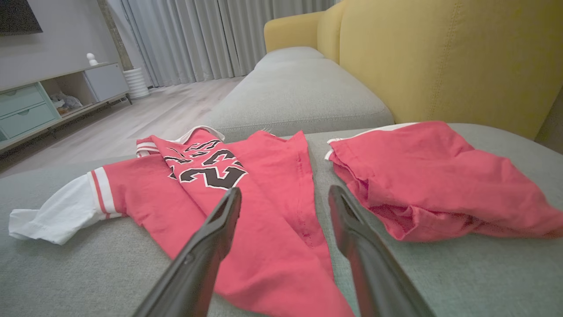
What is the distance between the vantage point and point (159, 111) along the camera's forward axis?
2.166 metres

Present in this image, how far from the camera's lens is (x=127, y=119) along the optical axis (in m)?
2.079

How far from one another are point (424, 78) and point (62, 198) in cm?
66.7

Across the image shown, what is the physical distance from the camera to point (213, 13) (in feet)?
9.664

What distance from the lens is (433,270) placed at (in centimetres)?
15.2

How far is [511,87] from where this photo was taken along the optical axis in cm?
42.5

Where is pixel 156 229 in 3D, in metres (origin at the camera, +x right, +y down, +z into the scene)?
(-0.117, 0.049, 0.201)

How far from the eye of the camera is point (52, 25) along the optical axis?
1.986 metres

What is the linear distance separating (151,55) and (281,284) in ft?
13.562

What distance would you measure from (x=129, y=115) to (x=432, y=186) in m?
2.711

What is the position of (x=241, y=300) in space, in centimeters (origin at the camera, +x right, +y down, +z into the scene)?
(-2.7, 8.1, 14.1)

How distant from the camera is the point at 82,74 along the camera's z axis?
2.000 meters

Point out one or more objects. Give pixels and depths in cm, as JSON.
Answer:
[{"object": "low cabinet", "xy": [39, 105], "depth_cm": 161.0}, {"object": "jersey", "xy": [431, 181], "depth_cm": 17.9}]

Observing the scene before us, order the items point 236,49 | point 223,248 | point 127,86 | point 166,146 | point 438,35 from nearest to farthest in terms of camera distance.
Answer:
1. point 223,248
2. point 166,146
3. point 438,35
4. point 127,86
5. point 236,49

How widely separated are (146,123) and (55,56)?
1.324 m

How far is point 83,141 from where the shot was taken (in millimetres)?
1695

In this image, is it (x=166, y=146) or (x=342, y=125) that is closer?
(x=166, y=146)

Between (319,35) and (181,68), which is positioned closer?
(319,35)
